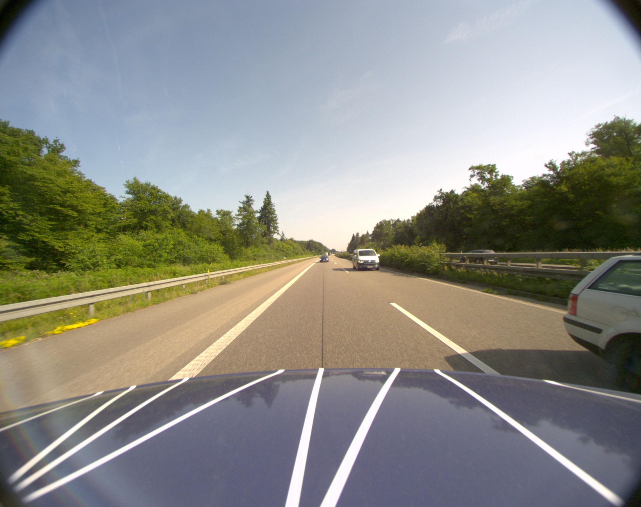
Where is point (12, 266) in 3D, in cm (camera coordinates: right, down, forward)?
(-2638, 86, 1922)

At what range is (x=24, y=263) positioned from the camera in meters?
20.2

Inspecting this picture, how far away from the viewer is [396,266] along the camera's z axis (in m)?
20.0

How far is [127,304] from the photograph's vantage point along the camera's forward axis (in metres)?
7.26

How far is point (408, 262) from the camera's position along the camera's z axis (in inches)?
652

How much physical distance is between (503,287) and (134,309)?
9.92 meters

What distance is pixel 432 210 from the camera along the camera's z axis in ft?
200

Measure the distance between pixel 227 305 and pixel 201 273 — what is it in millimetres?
6909

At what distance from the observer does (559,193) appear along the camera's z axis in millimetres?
31194

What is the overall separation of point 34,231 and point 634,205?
216ft

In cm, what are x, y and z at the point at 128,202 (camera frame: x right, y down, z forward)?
(-5054, -1402, 5902)

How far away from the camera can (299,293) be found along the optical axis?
980 centimetres

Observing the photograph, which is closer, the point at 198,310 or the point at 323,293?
the point at 198,310

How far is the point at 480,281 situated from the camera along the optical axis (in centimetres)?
444

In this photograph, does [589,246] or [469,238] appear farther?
[469,238]

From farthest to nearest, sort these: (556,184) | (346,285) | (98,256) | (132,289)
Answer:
(556,184) → (98,256) → (346,285) → (132,289)

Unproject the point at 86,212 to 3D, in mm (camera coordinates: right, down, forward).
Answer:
(-27834, -5105, 26626)

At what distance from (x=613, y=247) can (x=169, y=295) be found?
42791 millimetres

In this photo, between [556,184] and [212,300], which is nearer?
[212,300]

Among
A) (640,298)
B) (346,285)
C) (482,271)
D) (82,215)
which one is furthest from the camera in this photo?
(82,215)

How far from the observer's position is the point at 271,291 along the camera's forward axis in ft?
35.5

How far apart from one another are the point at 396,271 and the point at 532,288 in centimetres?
1549

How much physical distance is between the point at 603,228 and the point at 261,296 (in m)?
41.6
